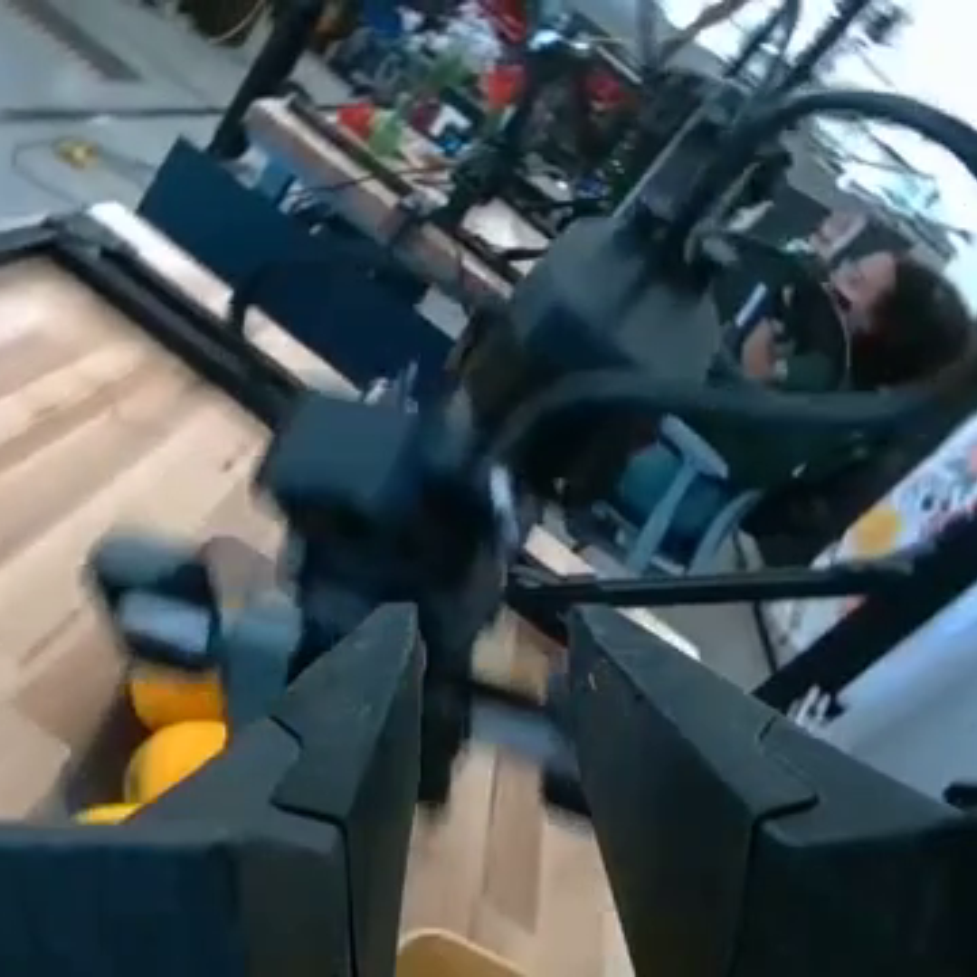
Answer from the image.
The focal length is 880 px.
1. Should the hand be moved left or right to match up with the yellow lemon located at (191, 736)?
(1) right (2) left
2
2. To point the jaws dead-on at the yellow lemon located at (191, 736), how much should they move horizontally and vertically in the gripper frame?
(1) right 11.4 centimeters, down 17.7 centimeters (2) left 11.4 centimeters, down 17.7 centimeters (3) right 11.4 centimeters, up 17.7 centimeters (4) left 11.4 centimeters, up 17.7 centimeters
2
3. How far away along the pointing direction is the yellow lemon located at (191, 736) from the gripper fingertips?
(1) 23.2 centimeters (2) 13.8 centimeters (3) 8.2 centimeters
1
